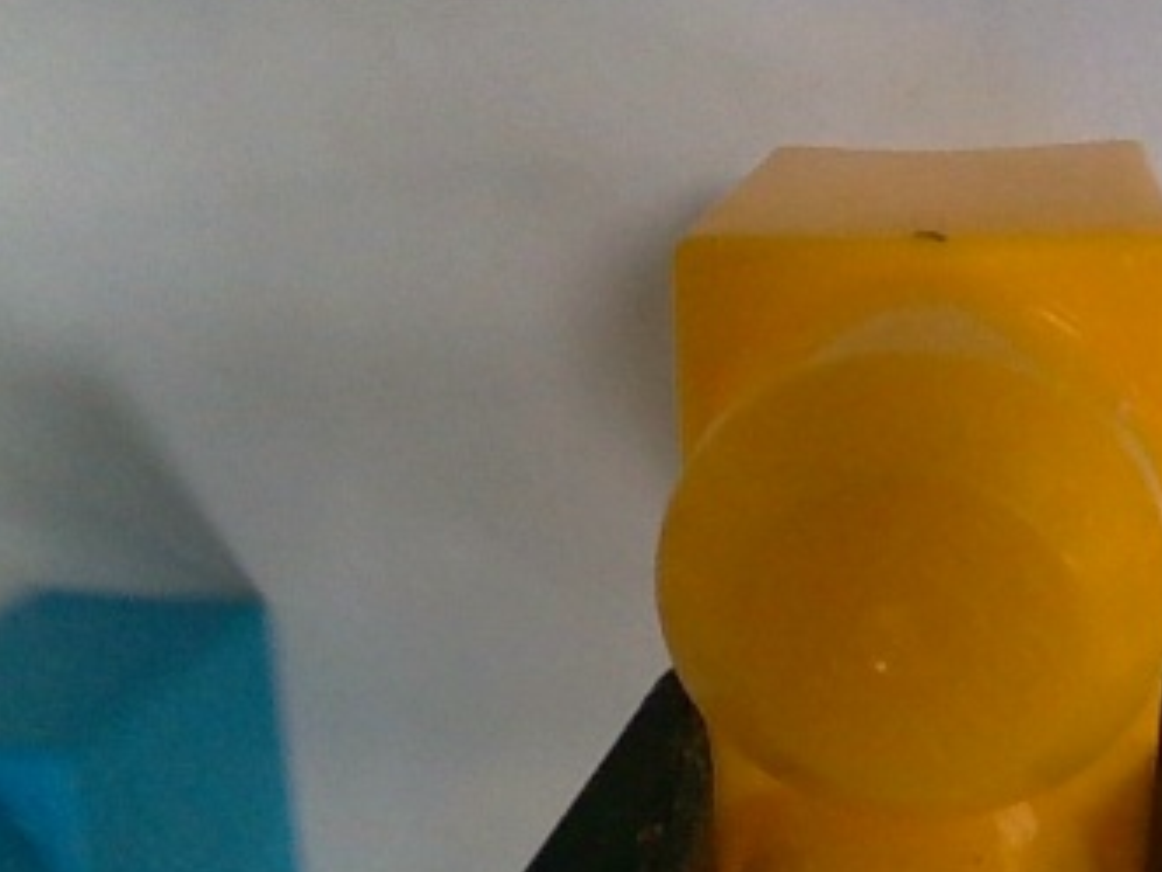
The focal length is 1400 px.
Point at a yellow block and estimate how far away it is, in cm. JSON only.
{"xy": [915, 583], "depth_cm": 7.6}
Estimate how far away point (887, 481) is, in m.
0.07
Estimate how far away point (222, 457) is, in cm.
16.4
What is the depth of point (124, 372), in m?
0.16
